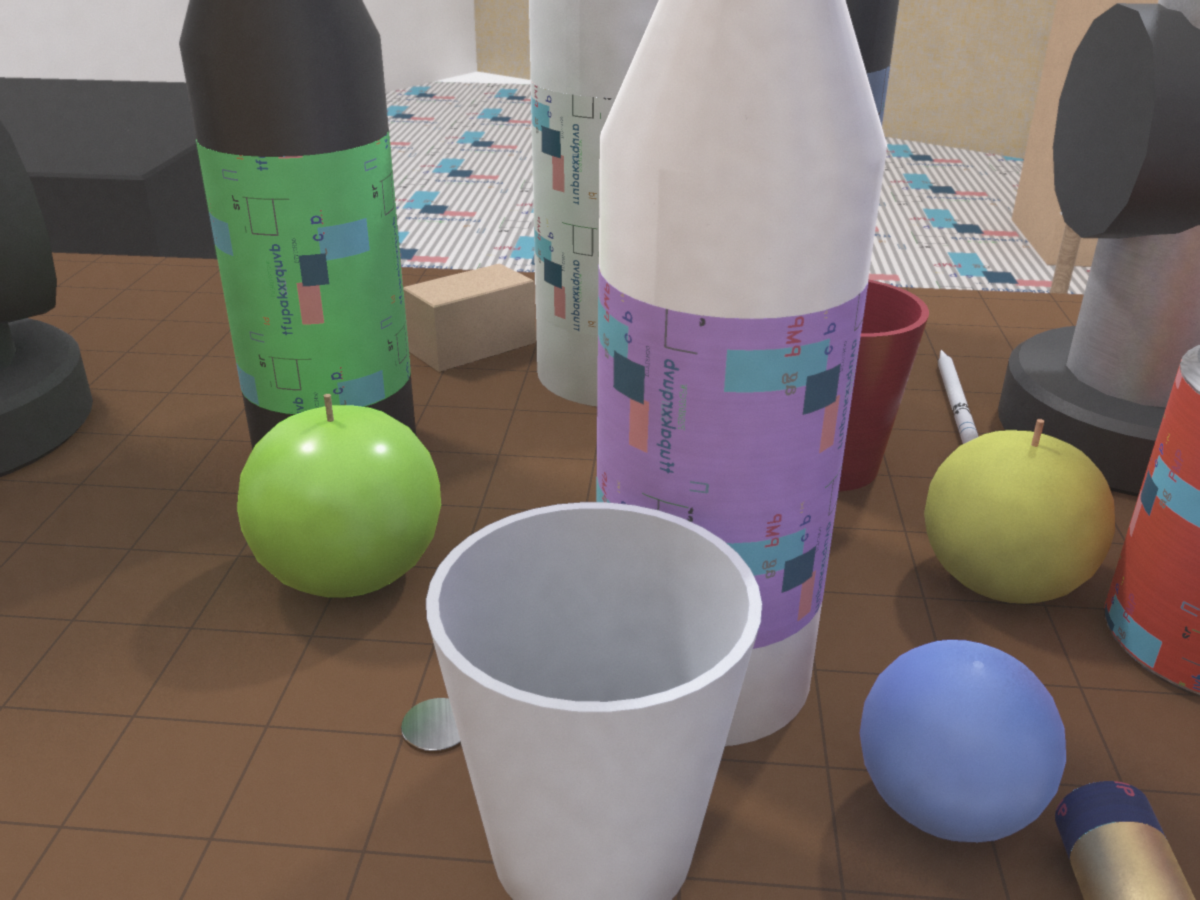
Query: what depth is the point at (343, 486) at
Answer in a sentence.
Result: Along the camera's viewing axis, the point at (343, 486) is 14.6 in out.
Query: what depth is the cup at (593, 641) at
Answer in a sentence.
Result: Along the camera's viewing axis, the cup at (593, 641) is 12.4 in out.
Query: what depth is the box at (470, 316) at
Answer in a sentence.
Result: Along the camera's viewing axis, the box at (470, 316) is 22.8 in out.
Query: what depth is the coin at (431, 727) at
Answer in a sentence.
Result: Along the camera's viewing axis, the coin at (431, 727) is 13.7 in out.
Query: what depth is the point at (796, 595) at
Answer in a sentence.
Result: Along the camera's viewing axis, the point at (796, 595) is 12.7 in out.
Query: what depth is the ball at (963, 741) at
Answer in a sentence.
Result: Along the camera's viewing axis, the ball at (963, 741) is 11.2 in out.
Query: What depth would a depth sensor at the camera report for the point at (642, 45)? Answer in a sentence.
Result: The point at (642, 45) lies at roughly 10.6 in from the camera.
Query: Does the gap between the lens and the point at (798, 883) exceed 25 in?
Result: No.
